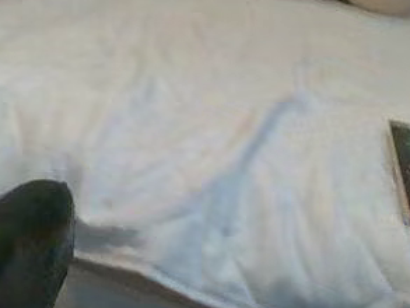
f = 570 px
### If you stretched a string from the bed seen at [104, 115] straight to the spot at pixel [95, 146], how long would it be? In mm, please. Digits only.
63

### What's the 3D distance the spot at pixel [134, 105] to the spot at pixel [394, 230]? In mm, please. Digits only.
308

### Estimate depth: the bed seen at [104, 115]. In mm, please. Digits only.
611

### How far from the camera would you say the spot at pixel [342, 149] is? In mm, please. Digits only.
627

